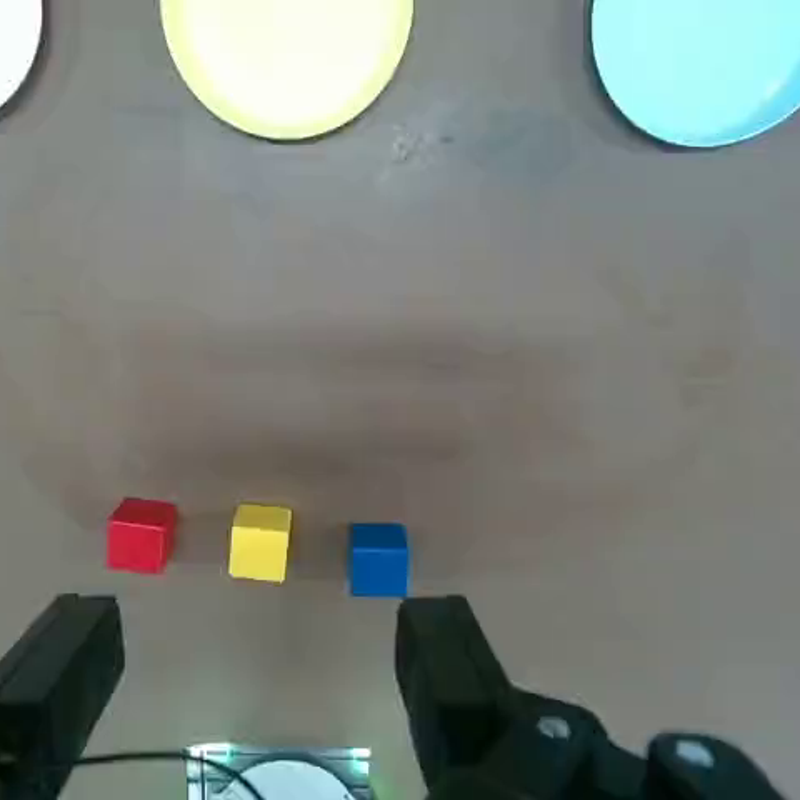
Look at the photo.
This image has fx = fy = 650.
**Question:** A box must be placed so both the red cube seen at (142, 525) and the small solid dark-blue cube seen at (379, 542) are to its right in the image. Which one should it sit just beside, the red cube seen at (142, 525) or the small solid dark-blue cube seen at (379, 542)?
A. the red cube
B. the small solid dark-blue cube
**Answer:** A

**Question:** Splitting the image with a vertical line between the small solid dark-blue cube seen at (379, 542) and the red cube seen at (142, 525), is the red cube seen at (142, 525) in the right or left part?
A. left
B. right
**Answer:** A

